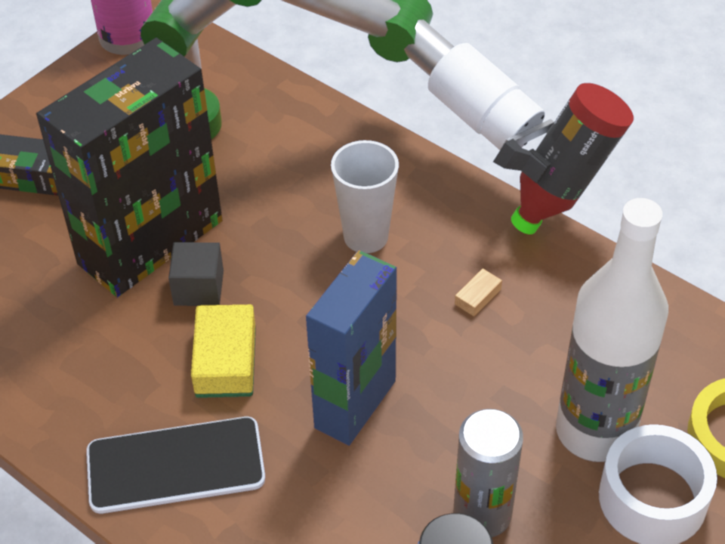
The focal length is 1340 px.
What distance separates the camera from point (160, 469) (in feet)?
4.07

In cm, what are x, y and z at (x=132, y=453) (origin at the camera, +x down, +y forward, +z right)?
(16.9, 125.1, -21.4)

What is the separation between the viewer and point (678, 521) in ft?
3.80

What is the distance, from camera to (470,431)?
43.81 inches

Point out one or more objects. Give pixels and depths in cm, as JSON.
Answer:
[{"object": "bottle", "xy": [572, 153], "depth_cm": 132.8}]

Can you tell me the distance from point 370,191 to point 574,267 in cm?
23.6

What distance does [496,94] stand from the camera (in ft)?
4.50

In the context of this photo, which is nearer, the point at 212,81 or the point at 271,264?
the point at 271,264

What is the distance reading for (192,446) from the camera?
1.26 metres

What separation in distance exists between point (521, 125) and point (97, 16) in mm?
550

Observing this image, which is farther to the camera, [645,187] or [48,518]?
[645,187]

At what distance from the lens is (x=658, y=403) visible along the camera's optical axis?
1289 millimetres

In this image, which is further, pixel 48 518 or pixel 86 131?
pixel 48 518

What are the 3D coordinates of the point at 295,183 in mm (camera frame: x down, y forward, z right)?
(-97, 1482, -74)

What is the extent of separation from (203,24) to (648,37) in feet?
5.91

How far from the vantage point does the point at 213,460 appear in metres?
1.25

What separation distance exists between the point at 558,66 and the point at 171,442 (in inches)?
73.86

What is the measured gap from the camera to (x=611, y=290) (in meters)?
1.09
